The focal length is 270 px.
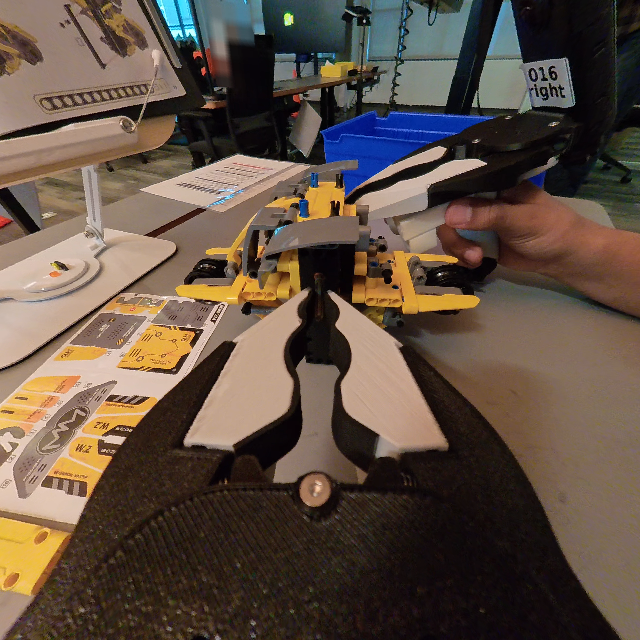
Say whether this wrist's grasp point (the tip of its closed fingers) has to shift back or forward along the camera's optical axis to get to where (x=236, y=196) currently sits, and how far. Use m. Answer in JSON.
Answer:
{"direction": "forward", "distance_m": 0.336}

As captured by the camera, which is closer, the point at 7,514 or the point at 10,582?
the point at 10,582

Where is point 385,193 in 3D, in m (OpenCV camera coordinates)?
(0.047, -0.090, 0.190)

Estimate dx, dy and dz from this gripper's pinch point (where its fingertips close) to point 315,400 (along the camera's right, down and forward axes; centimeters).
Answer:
(-0.4, 7.4, 4.6)

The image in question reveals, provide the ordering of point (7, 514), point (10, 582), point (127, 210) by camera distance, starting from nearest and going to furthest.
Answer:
point (10, 582) < point (7, 514) < point (127, 210)

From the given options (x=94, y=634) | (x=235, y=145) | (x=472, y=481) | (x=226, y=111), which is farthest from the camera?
(x=235, y=145)

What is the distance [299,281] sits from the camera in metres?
0.156

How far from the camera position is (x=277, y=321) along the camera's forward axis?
0.352 feet

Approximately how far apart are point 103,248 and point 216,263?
258 mm

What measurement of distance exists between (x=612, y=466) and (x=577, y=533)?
0.054m

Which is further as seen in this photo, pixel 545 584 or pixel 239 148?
pixel 239 148

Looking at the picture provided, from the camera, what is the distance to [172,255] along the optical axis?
34.9cm

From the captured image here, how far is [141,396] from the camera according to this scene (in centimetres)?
20.4

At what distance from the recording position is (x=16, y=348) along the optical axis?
0.771ft

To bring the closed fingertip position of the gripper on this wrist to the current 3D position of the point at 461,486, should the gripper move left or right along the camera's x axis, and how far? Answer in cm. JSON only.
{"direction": "right", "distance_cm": 3.0}

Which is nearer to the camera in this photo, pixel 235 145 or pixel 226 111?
pixel 226 111

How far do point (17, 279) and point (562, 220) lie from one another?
0.538 m

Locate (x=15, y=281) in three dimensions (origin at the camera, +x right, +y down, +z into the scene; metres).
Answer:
(-0.340, -0.043, 0.300)

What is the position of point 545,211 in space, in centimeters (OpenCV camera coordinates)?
(17.0, -8.2, 20.3)

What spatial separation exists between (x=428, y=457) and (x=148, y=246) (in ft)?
1.350

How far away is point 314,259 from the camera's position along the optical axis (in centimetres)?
14.6

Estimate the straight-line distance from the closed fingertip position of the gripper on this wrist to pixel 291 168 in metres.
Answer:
0.556

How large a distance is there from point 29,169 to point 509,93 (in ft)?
23.752

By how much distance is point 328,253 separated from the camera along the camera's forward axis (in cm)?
14.6

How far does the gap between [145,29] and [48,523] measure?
0.401m

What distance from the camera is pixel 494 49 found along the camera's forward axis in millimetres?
4751

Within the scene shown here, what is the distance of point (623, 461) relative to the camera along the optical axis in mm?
166
